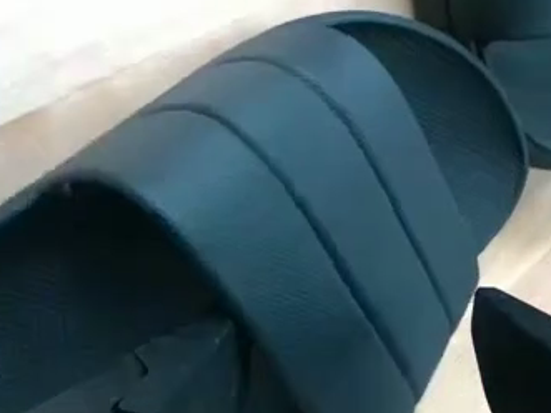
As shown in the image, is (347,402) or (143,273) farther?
(143,273)

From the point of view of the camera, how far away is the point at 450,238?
0.129 meters

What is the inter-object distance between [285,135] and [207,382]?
0.050 meters

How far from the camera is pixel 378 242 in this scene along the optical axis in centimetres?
11.5

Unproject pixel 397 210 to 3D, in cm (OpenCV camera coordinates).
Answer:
(2.7, 0.1, 11.8)

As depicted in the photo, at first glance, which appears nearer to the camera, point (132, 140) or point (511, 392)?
point (511, 392)

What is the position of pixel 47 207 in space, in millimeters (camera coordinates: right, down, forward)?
(-52, 0, 129)

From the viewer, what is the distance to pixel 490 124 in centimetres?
16.1

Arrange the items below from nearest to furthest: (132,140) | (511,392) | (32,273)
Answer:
(511,392), (132,140), (32,273)

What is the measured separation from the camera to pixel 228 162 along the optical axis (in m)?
0.101

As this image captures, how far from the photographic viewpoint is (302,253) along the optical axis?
0.342 ft

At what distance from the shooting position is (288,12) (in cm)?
17.2

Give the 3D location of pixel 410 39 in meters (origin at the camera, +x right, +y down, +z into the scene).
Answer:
(0.038, -0.047, 0.149)

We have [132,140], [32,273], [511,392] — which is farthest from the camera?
[32,273]

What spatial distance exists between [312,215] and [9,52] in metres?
0.091

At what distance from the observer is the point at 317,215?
106 mm

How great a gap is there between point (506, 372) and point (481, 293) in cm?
1.7

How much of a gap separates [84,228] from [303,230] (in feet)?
0.194

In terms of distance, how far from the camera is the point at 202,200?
3.78 inches

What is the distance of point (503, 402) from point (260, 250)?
5.0cm

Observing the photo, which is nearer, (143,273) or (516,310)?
(516,310)

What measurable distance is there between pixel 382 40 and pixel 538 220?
0.415 feet

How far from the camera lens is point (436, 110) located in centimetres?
15.6
